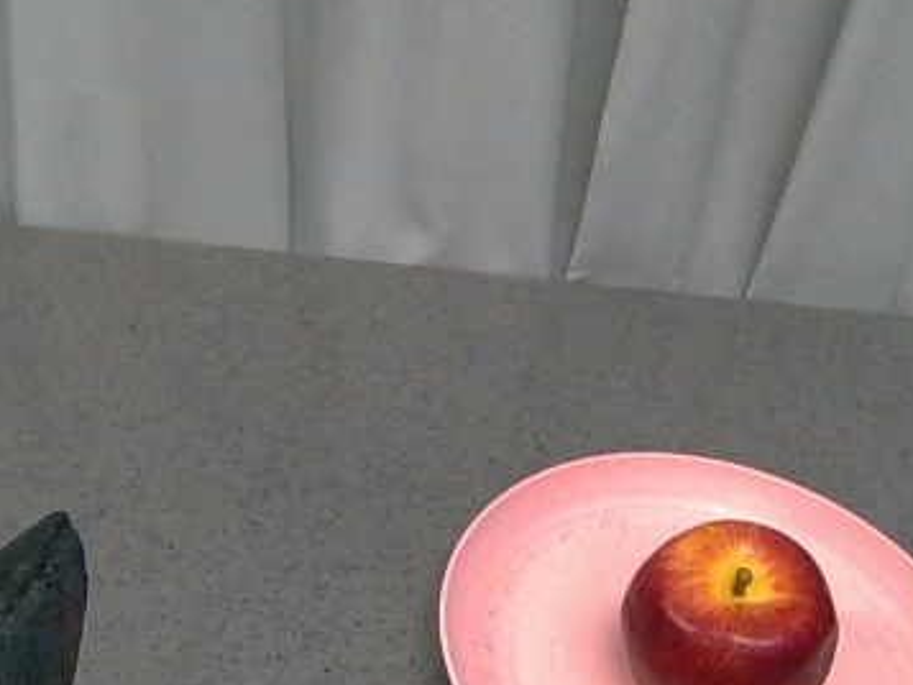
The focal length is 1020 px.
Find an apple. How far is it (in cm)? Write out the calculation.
Location: (727, 612)
Opposite edges: (632, 675), (824, 579)
Apparent span = √((824 − 632)² + (675 − 579)²) = 215 px
Real span ≈ 8.2 cm
Distance = focal length × real span ÷ apparent span = 1020 × 8.2 ÷ 215 = 38.9 cm
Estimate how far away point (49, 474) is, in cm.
53.4
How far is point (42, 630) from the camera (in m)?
0.087
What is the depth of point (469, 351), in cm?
65.2
